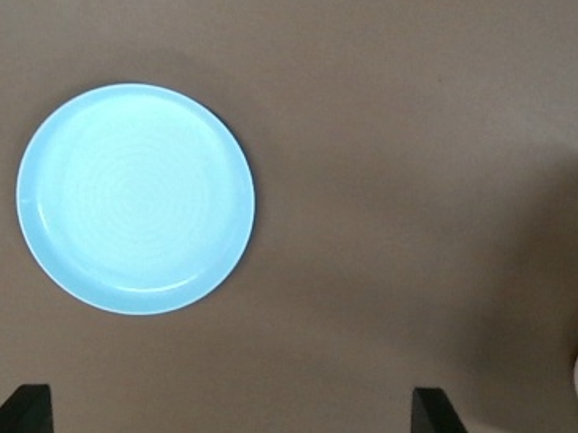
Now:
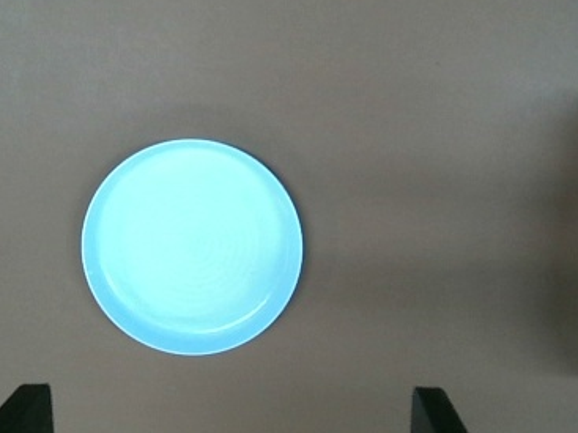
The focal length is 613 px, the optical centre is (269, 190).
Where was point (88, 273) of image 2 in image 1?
[20, 200]
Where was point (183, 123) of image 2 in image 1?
[161, 69]
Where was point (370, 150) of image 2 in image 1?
[347, 150]
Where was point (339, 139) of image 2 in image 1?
[318, 130]
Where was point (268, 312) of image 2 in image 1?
[198, 287]
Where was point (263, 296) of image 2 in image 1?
[198, 270]
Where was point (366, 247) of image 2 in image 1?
[315, 247]
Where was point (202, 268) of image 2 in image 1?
[142, 224]
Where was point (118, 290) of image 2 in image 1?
[48, 225]
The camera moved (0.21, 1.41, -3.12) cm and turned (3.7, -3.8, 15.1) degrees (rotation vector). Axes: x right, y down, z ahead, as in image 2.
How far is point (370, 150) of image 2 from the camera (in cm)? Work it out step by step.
Match in image 1: (347, 150)
Lens distortion: small
Corrected for the turn = (347, 150) rotated by (-3.7, 3.8, -15.1) degrees = (380, 165)
Disparity in y = 165 − 150 = 15 px
Pixels from centre = 165 − 190 = -25 px
Depth = (focal length × move down − pixels from centre × move ahead) / disparity = (613 × 1.41 − (-25) × (-3.12)) / 15 = (864.33 − 78) / 15 = 786.33 / 15 = 52.4 cm
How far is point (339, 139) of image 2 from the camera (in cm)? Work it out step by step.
Match in image 1: (318, 130)
Lens distortion: small
Corrected for the turn = (318, 130) rotated by (-3.7, 3.8, -15.1) degrees = (346, 153)
Disparity in y = 153 − 139 = 14 px
Pixels from centre = 153 − 190 = -37 px
Depth = (focal length × move down − pixels from centre × move ahead) / disparity = (613 × 1.41 − (-37) × (-3.12)) / 14 = (864.33 − 115.44) / 14 = 748.89 / 14 = 53.5 cm
